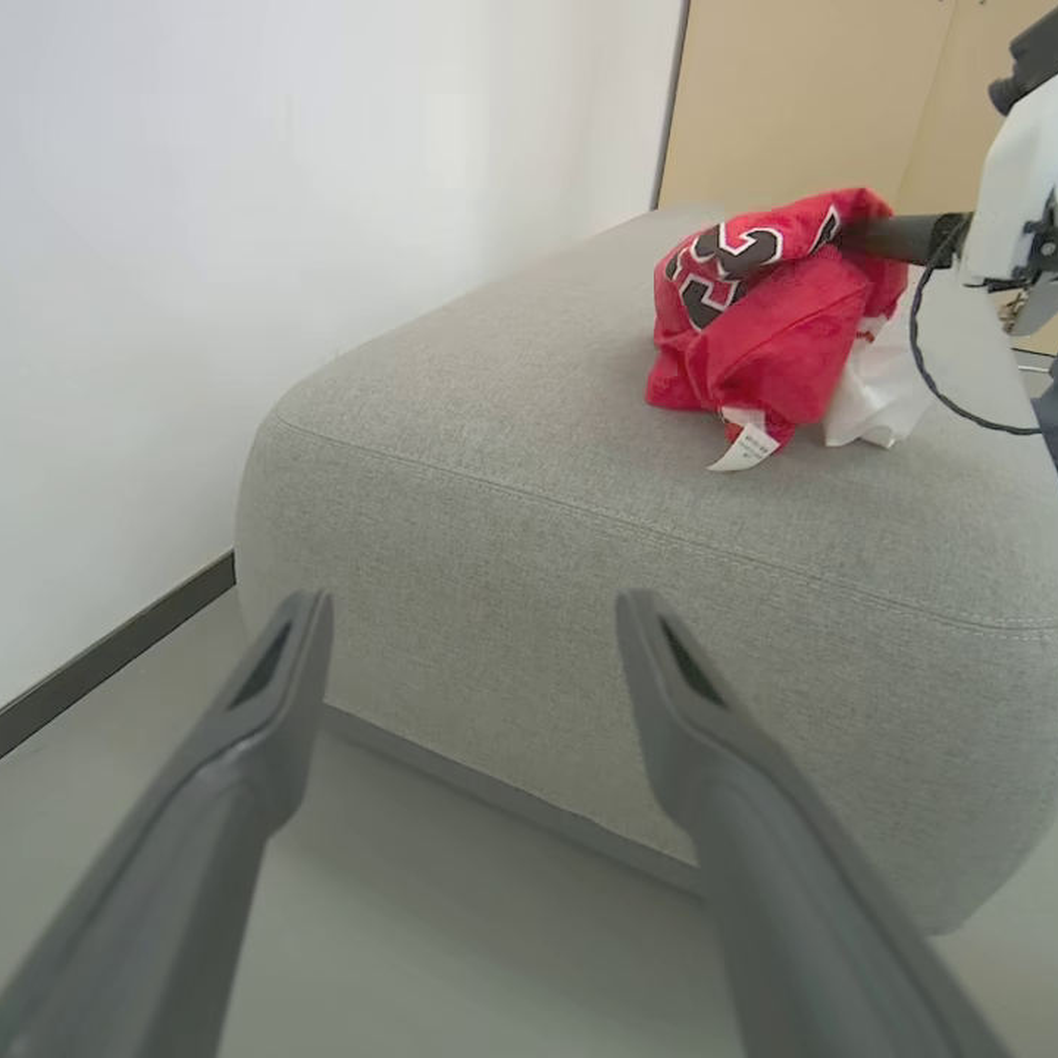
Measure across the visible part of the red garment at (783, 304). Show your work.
Physical span ~ 12.2 cm
Edges: (659, 266), (870, 331)
Span in the image = sqrt((870 - 659)**2 + (331 - 266)**2) = 221 px
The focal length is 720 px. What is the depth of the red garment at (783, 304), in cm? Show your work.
Depth = focal length * physical span / span in the image = 720 * 12.2 / 221 = 39.7 cm
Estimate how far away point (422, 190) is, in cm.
98.9
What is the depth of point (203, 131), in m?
0.667
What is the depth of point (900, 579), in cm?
37.4
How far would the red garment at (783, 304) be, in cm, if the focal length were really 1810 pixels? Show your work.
Depth = focal length * physical span / span in the image = 1810 * 12.2 / 221 = 99.9 cm
